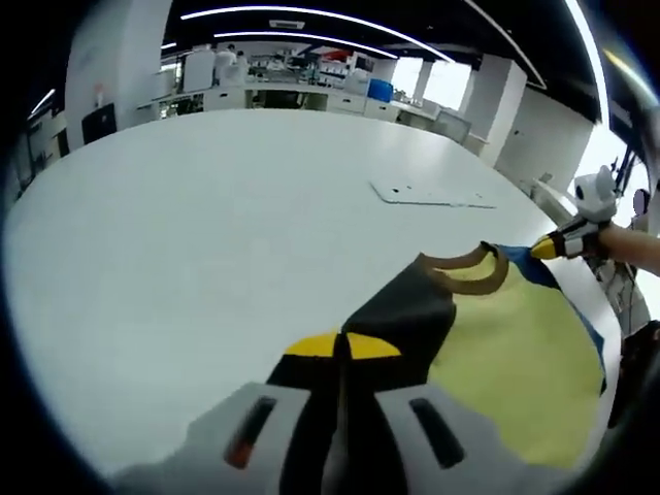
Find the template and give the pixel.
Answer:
(428,194)

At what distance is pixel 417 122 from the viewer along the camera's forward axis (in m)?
2.611

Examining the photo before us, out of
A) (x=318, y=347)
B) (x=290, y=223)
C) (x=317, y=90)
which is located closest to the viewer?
(x=318, y=347)

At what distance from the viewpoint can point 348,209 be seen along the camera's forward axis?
24.4 centimetres

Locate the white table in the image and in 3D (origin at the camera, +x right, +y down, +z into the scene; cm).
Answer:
(206, 227), at (-12.8, -1.4, 18.2)

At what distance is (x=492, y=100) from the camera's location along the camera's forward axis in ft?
8.587

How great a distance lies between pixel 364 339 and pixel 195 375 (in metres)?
0.105

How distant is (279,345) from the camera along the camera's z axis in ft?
0.399

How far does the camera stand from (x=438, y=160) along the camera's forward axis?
1.676 ft

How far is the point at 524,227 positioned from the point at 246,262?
1.718 ft

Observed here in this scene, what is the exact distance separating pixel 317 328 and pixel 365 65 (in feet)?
18.199

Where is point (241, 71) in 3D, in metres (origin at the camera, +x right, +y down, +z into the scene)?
(-0.900, -1.576, 1.400)

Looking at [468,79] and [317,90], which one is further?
[468,79]

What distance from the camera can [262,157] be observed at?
0.313 m

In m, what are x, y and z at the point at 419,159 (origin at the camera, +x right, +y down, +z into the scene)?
(0.190, -0.194, 0.463)

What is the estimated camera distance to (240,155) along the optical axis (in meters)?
0.311

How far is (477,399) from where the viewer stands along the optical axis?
9.8cm

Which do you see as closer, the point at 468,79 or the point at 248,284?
the point at 248,284

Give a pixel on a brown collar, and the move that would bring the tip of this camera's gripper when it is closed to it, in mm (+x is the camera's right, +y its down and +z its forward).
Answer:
(469, 273), offset (133, -18, 62)

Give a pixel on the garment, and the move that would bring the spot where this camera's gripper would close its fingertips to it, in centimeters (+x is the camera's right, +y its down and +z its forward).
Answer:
(505,361), offset (14.1, 4.9, -0.6)

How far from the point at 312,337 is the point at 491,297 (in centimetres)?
16.9
